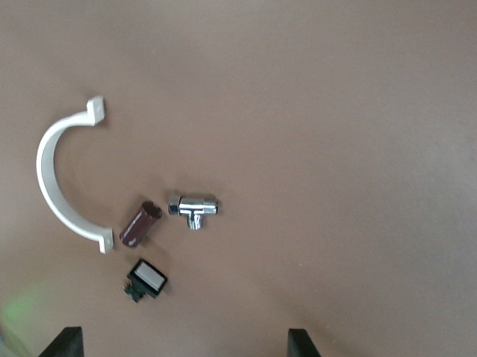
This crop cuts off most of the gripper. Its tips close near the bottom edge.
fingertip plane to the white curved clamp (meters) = 0.245
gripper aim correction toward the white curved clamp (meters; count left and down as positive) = (0.124, -0.154)
